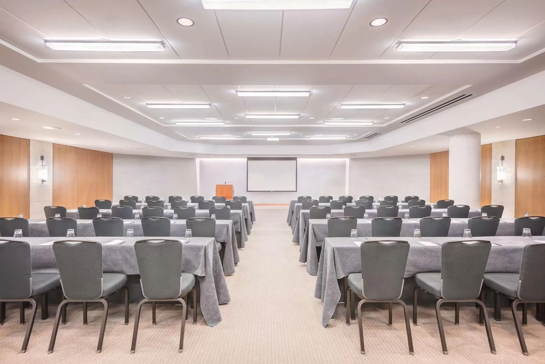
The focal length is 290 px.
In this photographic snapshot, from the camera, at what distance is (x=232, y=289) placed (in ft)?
13.8

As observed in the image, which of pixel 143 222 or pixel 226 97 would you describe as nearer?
pixel 143 222

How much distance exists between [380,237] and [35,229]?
6078 millimetres

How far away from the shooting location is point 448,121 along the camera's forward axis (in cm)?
742

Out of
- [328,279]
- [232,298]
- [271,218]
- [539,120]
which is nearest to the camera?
[328,279]

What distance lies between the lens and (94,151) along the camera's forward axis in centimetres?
1292

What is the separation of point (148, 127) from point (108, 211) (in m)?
3.57

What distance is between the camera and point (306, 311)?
3504 mm

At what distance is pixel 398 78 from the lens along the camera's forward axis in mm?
4836

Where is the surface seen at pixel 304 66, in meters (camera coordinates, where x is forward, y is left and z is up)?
(4.38, -0.49, 1.76)

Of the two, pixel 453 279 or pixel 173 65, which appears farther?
pixel 173 65

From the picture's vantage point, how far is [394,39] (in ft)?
12.2

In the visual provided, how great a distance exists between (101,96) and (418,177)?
46.5 ft

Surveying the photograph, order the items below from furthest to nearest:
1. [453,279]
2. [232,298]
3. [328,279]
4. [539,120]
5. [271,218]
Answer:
[271,218] > [539,120] > [232,298] > [328,279] > [453,279]

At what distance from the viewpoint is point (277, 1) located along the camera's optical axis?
2941 mm

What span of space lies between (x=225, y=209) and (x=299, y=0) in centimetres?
430

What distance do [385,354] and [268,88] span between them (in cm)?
493

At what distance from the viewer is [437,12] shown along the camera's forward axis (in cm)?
318

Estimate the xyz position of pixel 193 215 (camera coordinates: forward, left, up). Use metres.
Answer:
(6.44, 1.77, -0.74)

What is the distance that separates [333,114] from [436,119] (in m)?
2.80

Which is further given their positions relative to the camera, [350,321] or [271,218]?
[271,218]

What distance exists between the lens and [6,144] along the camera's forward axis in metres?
8.12

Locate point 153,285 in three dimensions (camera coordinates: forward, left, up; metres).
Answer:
(2.71, 1.12, -0.98)
